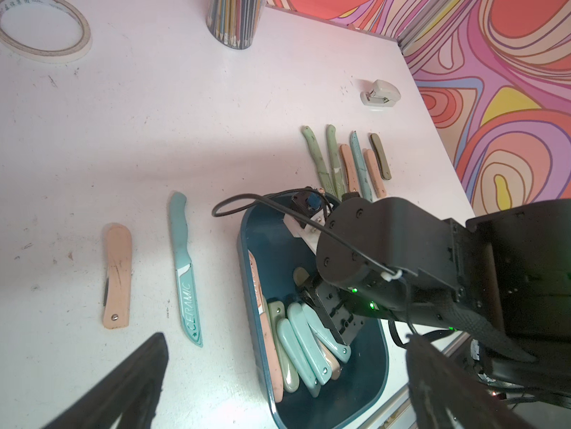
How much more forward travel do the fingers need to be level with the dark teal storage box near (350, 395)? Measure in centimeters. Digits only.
9.9
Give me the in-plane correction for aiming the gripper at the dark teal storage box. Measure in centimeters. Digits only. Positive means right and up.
(+7.9, -22.3)
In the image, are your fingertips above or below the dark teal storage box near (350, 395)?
above
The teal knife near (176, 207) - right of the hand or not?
nope
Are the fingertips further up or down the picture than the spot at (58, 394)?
up
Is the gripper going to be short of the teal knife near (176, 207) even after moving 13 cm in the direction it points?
yep
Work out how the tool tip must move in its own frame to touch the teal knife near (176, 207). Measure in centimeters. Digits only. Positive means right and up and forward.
(-13.1, -4.1, +20.2)
